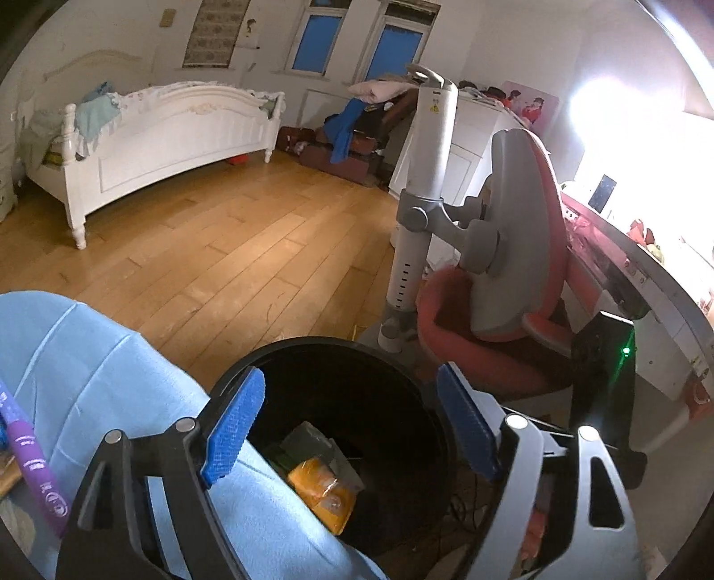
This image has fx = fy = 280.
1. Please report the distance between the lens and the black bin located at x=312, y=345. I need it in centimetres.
33.6 centimetres
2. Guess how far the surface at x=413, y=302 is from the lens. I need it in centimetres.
67.0 centimetres
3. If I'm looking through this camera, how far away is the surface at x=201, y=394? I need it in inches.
5.6 inches
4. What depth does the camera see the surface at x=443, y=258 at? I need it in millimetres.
1436 millimetres
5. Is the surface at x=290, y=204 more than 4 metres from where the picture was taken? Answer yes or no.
no
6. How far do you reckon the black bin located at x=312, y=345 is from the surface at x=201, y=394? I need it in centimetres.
19.9 centimetres
